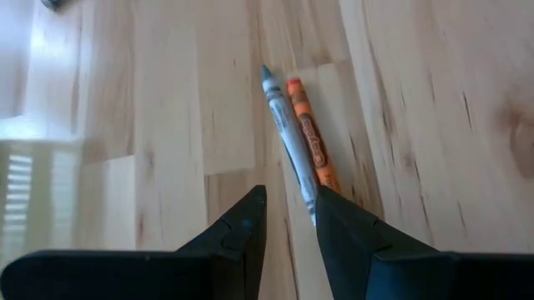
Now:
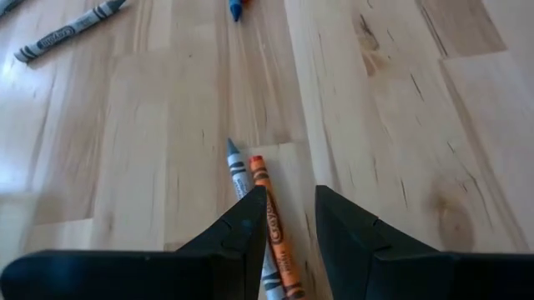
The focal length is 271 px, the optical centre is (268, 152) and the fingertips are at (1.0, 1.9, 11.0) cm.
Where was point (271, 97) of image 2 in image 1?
[306, 15]
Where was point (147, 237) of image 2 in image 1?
[187, 170]
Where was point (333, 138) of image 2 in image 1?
[380, 54]
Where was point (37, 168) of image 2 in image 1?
[78, 114]
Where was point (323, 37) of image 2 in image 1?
out of view
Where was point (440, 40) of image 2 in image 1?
out of view
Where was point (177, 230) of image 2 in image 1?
[217, 160]
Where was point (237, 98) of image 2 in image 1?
[268, 20]
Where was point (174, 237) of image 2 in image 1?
[215, 169]
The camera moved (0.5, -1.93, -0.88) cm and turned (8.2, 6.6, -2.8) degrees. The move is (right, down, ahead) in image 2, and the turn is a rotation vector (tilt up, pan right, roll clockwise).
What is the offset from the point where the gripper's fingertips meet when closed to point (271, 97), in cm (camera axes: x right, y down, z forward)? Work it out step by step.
In image 1: (306, 15)
Lens distortion: small
Without the rotation = (306, 15) rotated by (-8.2, -6.6, 2.8) degrees = (279, 63)
Shift in y = 63 - 97 = -34 px
Pixels from centre = 63 - 152 = -89 px
Depth = (focal length * move down - pixels from centre * move ahead) / shift = (271 * (-1.93) - (-89) * (-0.88)) / (-34) = (-523.03 - 78.32) / (-34) = -601.35 / (-34) = 17.7 cm
Right of the camera = (x - centre x) * depth / focal length = (271 - 268) * 17.7 / 271 = 0.2 cm
Down from the camera = (y - centre y) * depth / focal length = (97 - 152) * 17.7 / 271 = -3.6 cm
Offset = (right, down, depth) - fingertips = (0.2, -3.6, 17.7) - (1.0, 1.9, 11.0) = (-0.8, -5.5, 6.7) cm
Would the fingertips close on that exact spot? no
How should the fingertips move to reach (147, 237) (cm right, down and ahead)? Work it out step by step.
In image 1: (187, 170)
Lens distortion: small
Without the rotation = (187, 170) rotated by (-8.2, -6.6, 2.8) degrees = (148, 206)
Shift in y = 206 - 237 = -31 px
Pixels from centre = 206 - 152 = 54 px
Depth = (focal length * move down - pixels from centre * move ahead) / shift = (271 * (-1.93) - 54 * (-0.88)) / (-31) = (-523.03 - (-47.52)) / (-31) = -475.51 / (-31) = 15.3 cm
Right of the camera = (x - centre x) * depth / focal length = (147 - 268) * 15.3 / 271 = -6.8 cm
Down from the camera = (y - centre y) * depth / focal length = (237 - 152) * 15.3 / 271 = 4.8 cm
Offset = (right, down, depth) - fingertips = (-6.8, 4.8, 15.3) - (1.0, 1.9, 11.0) = (-7.8, 2.9, 4.3) cm
Would the fingertips close on that exact spot? no
